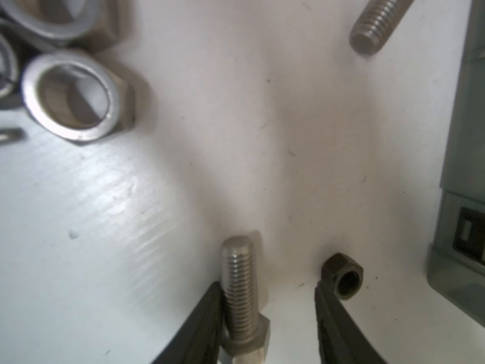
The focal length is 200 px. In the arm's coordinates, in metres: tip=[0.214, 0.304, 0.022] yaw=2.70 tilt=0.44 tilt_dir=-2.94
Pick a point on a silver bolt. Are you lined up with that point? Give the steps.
Silver bolt: pixel (382, 14)
Going straight down, the gripper lands at: (258, 274)
Gap right in the picture ~ 0.049 m
Gap up in the picture ~ 0.113 m
Picture right, in the arm's axes = (cos(yaw), sin(yaw)) = (cos(2.70), sin(2.70)) = (-0.904, 0.427)
Picture up, in the arm's axes = (-sin(yaw), cos(yaw)) = (-0.427, -0.904)
Move = gap right * picture right + gap up * picture up = 0.049 * (-0.904, 0.427) + 0.113 * (-0.427, -0.904) = (-0.093, -0.081) m
Target = tip + move = (0.214, 0.304) + (-0.093, -0.081) = (0.121, 0.223) m
Length of the move = sqrt((-0.093)**2 + (-0.081)**2) = 0.123 m
Lined up (within 0.02 m)? 0.123 >= 0.02, so no
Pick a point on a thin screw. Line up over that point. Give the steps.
Thin screw: pixel (237, 257)
Going straight down, the gripper lands at: (258, 274)
Gap right in the picture ~ -0.014 m
Gap up in the picture ~ 0.021 m
Picture right, in the arm's axes = (cos(yaw), sin(yaw)) = (cos(2.70), sin(2.70)) = (-0.904, 0.427)
Picture up, in the arm's axes = (-sin(yaw), cos(yaw)) = (-0.427, -0.904)
Move = gap right * picture right + gap up * picture up = -0.014 * (-0.904, 0.427) + 0.021 * (-0.427, -0.904) = (0.004, -0.025) m
Target = tip + move = (0.214, 0.304) + (0.004, -0.025) = (0.218, 0.279) m
Length of the move = sqrt(0.004**2 + (-0.025)**2) = 0.025 m
Already lined up (within 0.02 m)? 0.025 >= 0.02, so no
